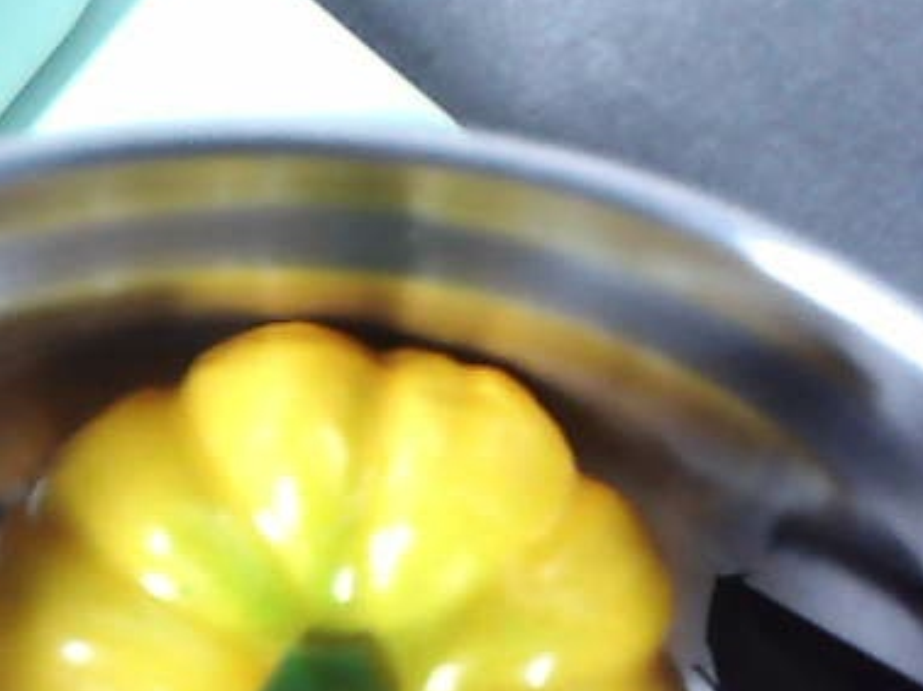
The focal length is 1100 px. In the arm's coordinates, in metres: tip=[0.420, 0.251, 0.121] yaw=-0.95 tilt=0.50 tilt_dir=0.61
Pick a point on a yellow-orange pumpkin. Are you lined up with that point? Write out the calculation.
Yellow-orange pumpkin: pixel (323, 628)
Spot straight below the gripper: (338, 619)
Error right in the image ≈ -0.002 m
Error up in the image ≈ 0.002 m
Image right, in the arm's axes = (cos(yaw), sin(yaw)) = (cos(-0.95), sin(-0.95)) = (0.582, -0.813)
Image up, in the arm's axes = (-sin(yaw), cos(yaw)) = (0.813, 0.582)
Move = error right × image right + error up × image up = -0.002 × (0.582, -0.813) + 0.002 × (0.813, 0.582) = (0.000, 0.003) m
New position = tip + move = (0.420, 0.251) + (0.000, 0.003) = (0.420, 0.254) m
Distance to move = √(0.000² + 0.003²) = 0.003 m
Lined up (within 0.02 m)? 0.003 < 0.02, so yes
